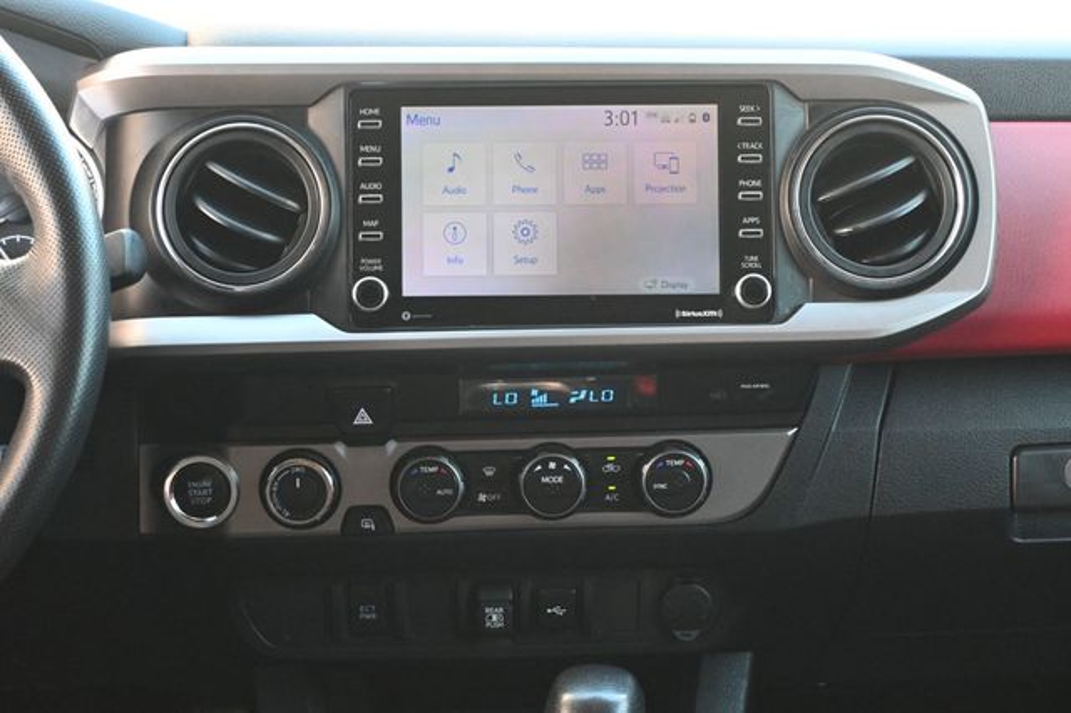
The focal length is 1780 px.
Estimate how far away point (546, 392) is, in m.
0.973
